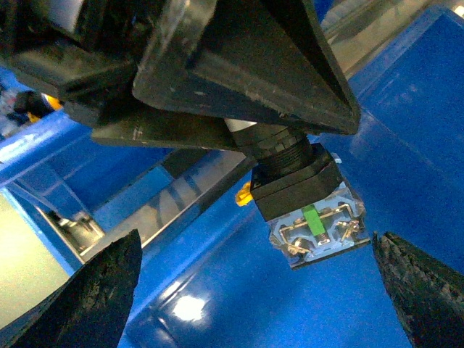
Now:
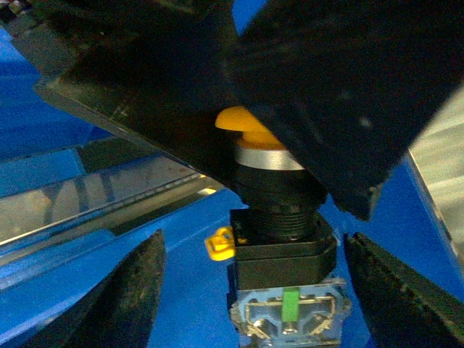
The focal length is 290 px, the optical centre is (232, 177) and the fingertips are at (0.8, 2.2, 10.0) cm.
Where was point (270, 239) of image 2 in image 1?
[275, 177]
